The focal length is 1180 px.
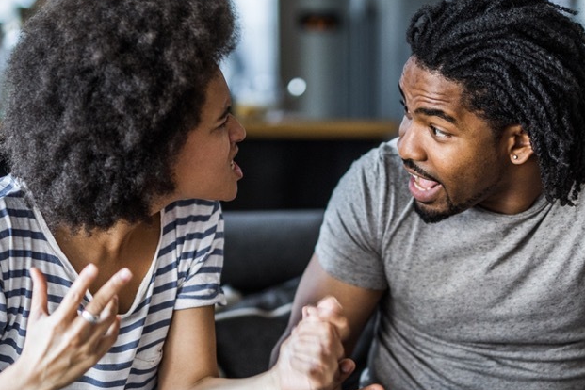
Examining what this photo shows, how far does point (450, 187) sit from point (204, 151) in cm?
37

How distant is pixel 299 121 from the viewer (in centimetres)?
468

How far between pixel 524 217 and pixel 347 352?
38cm

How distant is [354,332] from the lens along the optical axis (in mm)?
1824

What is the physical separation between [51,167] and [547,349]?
772 mm

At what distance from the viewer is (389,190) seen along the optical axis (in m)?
1.78

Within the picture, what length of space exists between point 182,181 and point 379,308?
0.48 meters

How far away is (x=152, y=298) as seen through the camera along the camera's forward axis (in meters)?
1.59

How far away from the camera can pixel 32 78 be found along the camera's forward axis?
58.3 inches

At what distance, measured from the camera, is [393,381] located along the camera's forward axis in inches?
71.3

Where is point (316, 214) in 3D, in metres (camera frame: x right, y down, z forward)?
(0.05, 0.04, 2.60)

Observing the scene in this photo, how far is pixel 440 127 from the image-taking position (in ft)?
5.53

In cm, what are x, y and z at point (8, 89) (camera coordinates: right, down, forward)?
(-36, -14, 153)

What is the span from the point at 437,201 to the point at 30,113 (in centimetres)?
59

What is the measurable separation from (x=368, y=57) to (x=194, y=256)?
5112mm

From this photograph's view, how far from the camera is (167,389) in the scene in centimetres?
162

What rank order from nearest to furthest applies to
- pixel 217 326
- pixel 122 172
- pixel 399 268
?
pixel 122 172, pixel 399 268, pixel 217 326

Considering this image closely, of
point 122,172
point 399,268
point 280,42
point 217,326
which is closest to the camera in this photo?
point 122,172

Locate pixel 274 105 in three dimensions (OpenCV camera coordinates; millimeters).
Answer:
(-95, -476, 6351)

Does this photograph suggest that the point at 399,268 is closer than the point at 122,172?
No

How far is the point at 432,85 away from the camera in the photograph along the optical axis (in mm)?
1707

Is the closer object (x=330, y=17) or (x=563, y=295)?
(x=563, y=295)
